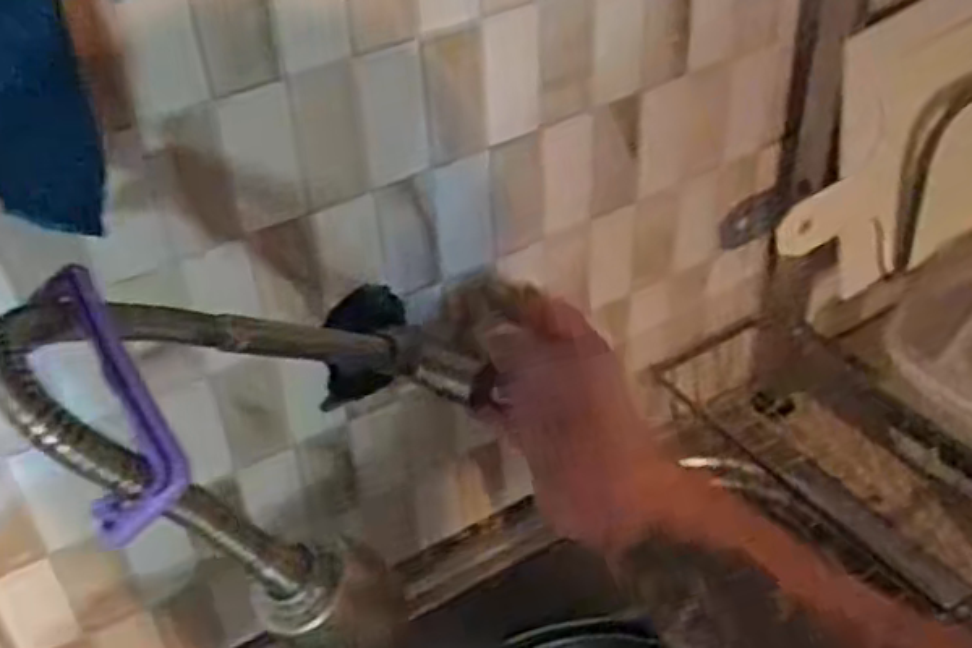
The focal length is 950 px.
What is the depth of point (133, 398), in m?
0.312
